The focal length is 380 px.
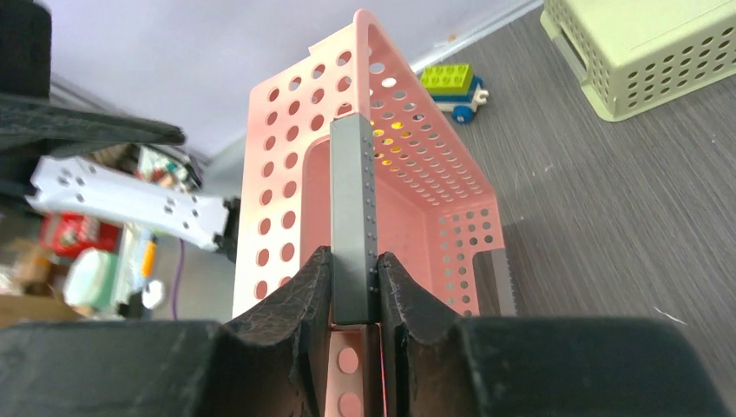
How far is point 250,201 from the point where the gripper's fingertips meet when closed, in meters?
0.065

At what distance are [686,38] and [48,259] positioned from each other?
2843 mm

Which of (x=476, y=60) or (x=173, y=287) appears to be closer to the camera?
(x=476, y=60)

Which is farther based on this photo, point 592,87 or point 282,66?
point 282,66

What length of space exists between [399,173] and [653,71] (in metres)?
0.284

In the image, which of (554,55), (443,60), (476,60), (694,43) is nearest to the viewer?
(694,43)

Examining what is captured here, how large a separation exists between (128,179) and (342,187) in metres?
0.394

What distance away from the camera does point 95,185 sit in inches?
16.09

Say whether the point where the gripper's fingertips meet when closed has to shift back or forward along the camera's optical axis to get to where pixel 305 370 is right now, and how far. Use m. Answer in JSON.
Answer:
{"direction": "back", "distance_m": 0.067}

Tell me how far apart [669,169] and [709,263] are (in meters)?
0.097

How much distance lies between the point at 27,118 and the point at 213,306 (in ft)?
1.940

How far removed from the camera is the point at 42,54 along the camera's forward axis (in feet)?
0.503

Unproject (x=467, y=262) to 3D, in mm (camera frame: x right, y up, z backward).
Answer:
(93, -44, -336)

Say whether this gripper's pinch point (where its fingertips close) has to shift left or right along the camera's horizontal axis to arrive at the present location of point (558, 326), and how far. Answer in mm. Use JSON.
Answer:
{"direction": "right", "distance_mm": 21}

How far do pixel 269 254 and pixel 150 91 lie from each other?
66.1 centimetres

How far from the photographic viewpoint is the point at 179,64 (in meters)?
0.634

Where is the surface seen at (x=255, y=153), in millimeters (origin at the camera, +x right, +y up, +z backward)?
(-55, 31, -192)

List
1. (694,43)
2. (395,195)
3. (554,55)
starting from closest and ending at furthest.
(395,195)
(694,43)
(554,55)

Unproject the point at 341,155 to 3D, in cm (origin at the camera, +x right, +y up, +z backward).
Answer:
(-0.8, 2.2, -14.4)

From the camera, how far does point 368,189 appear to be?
140mm

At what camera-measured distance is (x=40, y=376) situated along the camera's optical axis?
0.101ft

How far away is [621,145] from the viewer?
40.1 cm

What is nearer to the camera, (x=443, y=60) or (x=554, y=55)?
(x=554, y=55)

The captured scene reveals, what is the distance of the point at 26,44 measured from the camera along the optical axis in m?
0.149

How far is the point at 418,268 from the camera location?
0.325 meters

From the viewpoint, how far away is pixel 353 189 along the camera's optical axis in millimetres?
137

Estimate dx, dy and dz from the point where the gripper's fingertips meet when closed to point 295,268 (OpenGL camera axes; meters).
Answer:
(-0.025, -0.005, -0.007)
